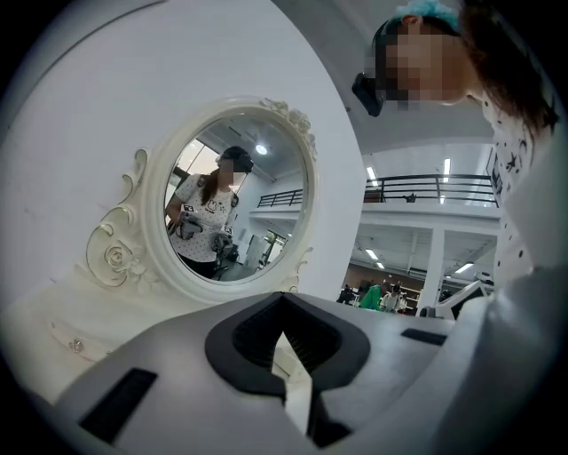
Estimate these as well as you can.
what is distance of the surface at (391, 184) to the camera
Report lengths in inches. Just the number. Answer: 119.9
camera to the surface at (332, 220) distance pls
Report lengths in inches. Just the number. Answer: 26.3
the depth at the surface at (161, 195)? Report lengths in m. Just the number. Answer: 0.228
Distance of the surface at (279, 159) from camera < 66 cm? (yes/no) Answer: yes
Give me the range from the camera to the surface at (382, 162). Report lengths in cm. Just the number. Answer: 416.7
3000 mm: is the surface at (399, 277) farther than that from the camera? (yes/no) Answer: yes
